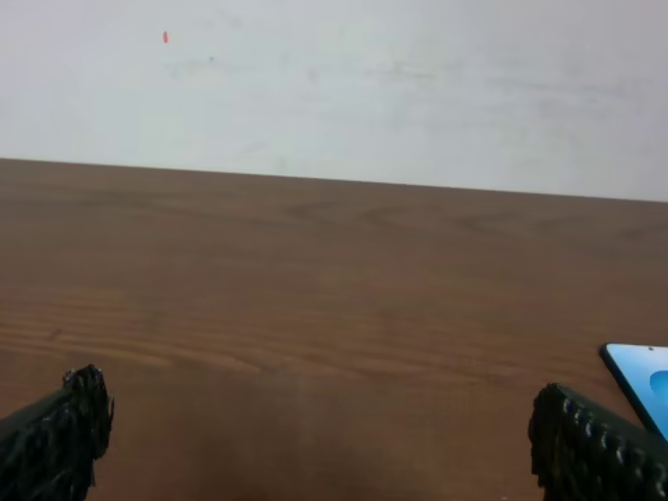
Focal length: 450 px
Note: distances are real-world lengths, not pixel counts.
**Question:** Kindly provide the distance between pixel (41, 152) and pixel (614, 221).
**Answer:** ~76.1 centimetres.

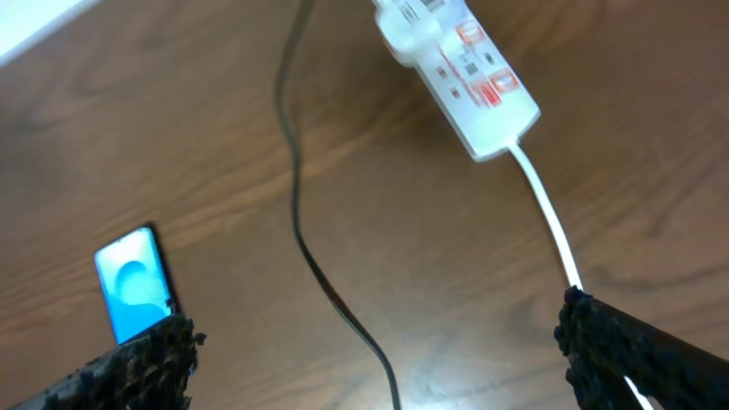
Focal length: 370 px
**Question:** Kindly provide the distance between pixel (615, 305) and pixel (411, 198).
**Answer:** ~18.2 centimetres.

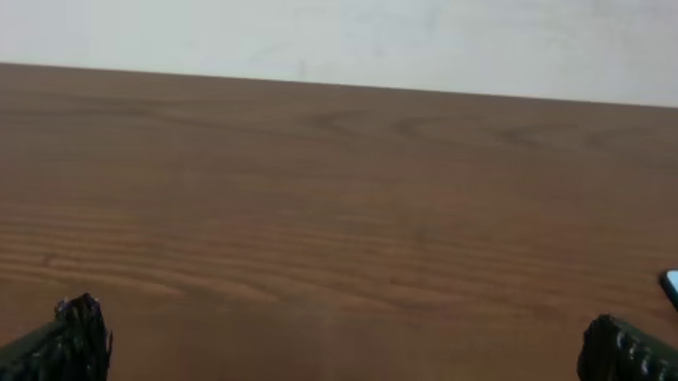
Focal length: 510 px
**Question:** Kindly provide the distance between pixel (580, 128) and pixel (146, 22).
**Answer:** ~50.8 centimetres.

